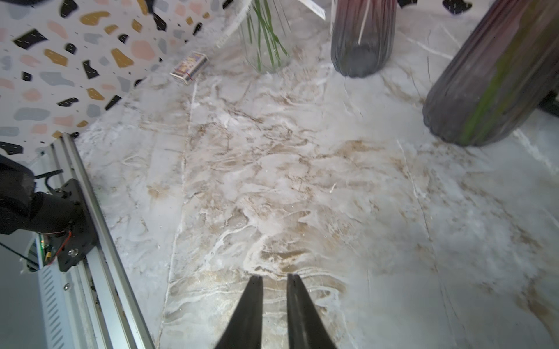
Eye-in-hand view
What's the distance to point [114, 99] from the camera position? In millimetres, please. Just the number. 603
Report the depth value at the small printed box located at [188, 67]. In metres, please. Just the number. 0.503
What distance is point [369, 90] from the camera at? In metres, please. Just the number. 0.345
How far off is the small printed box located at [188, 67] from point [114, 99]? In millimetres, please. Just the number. 294
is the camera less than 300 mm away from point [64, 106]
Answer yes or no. no
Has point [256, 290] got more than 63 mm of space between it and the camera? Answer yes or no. yes
